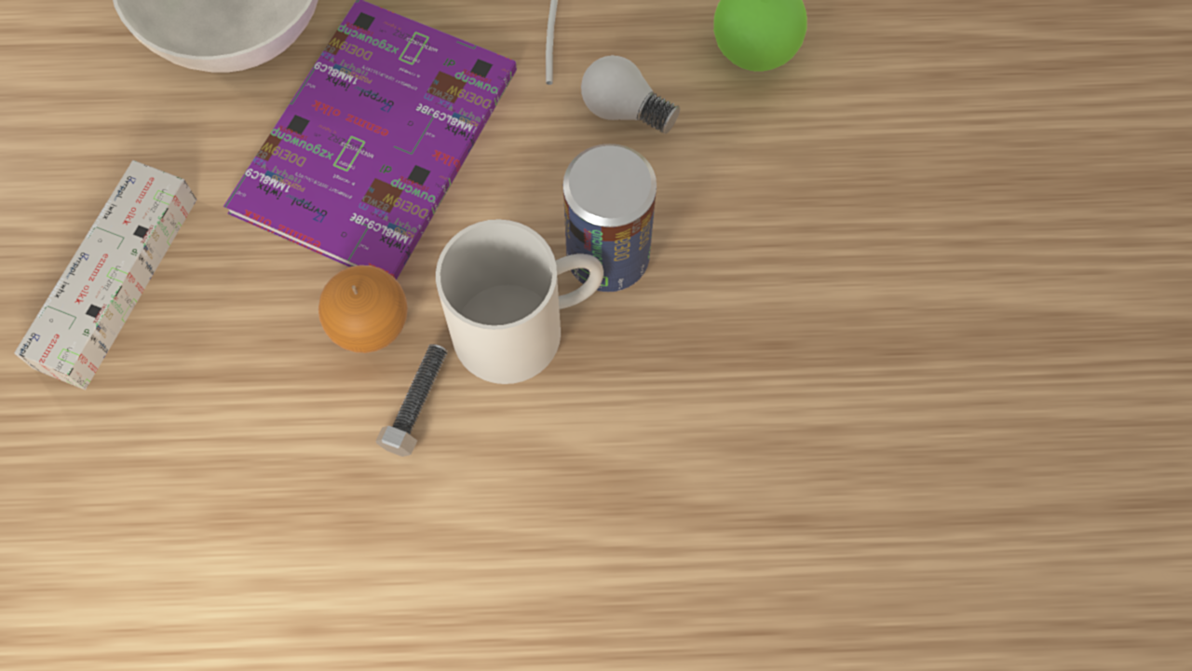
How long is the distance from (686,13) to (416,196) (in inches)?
11.39

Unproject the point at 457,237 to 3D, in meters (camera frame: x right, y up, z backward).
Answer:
(-0.097, 0.069, -0.871)

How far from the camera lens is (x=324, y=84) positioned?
103.0cm

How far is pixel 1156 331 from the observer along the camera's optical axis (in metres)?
0.964

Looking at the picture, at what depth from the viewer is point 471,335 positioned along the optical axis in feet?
2.836

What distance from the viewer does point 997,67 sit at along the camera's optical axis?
1.053 metres

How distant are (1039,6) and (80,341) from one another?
2.739 feet

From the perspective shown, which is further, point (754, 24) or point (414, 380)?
point (754, 24)

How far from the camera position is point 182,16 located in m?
1.063

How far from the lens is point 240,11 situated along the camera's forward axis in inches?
42.06

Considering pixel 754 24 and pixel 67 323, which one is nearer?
pixel 67 323

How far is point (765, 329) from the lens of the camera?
3.163ft

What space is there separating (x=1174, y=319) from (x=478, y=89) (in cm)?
58.4

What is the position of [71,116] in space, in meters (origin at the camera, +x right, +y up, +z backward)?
(-0.437, 0.182, -1.034)

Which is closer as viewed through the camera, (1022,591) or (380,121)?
(1022,591)

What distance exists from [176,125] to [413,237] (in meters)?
0.232

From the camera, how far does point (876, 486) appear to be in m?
0.918
